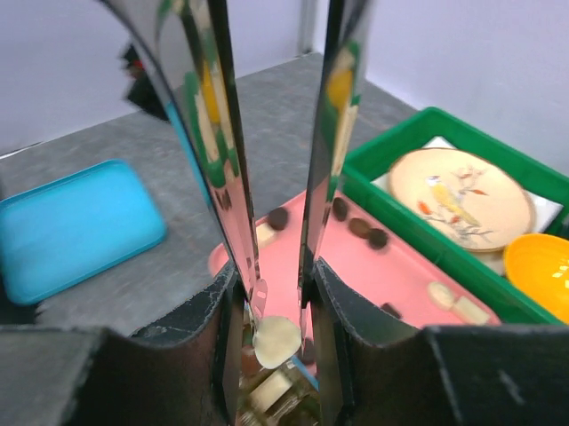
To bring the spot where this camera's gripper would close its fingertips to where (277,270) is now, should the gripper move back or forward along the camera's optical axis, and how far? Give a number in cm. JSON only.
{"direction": "forward", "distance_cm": 29.0}

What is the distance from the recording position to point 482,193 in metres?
0.513

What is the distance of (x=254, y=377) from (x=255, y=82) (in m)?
0.593

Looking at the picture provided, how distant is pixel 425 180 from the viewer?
1.722 feet

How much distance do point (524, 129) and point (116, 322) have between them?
2.209 feet

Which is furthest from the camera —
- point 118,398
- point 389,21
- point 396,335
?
point 389,21

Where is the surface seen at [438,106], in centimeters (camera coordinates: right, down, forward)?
(30.6, -21.2, 67.8)

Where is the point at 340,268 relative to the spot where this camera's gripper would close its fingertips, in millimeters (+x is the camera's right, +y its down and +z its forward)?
(75, 49, 296)

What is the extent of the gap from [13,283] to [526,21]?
0.777 metres

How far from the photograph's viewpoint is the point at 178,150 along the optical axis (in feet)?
1.917

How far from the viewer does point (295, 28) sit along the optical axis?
33.09 inches

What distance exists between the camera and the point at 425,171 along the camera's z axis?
1.750ft

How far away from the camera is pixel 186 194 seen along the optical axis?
51.9 cm

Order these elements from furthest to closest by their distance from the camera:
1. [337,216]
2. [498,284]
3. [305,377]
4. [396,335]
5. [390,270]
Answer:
[337,216]
[390,270]
[498,284]
[305,377]
[396,335]

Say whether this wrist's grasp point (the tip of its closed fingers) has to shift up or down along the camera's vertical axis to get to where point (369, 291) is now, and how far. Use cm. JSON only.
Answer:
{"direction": "down", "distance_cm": 7.5}

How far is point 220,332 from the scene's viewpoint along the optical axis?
80mm

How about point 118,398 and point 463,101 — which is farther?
point 463,101

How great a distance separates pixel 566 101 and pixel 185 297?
609 mm

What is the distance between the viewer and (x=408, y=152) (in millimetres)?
537

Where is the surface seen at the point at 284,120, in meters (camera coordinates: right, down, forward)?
(0.002, -0.175, 0.651)

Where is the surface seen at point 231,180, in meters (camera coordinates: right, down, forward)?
(-0.011, -0.007, 0.077)

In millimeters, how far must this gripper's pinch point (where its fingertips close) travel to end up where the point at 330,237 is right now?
334

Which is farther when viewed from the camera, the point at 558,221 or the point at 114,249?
the point at 558,221

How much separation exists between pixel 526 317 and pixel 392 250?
0.531ft

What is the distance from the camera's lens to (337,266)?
0.446 meters

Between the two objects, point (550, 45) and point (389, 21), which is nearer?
point (550, 45)

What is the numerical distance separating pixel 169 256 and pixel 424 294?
12.74 inches
